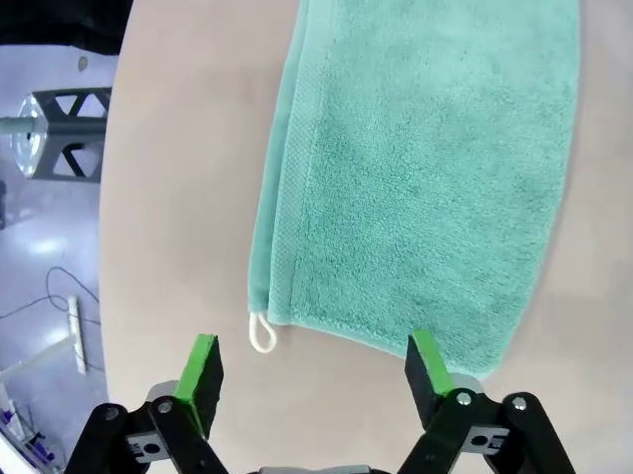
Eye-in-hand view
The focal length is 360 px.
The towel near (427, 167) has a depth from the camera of 20 centimeters.
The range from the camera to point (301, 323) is 24 centimeters.
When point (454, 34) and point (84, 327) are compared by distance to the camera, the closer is point (454, 34).
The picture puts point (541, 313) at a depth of 20 centimeters.
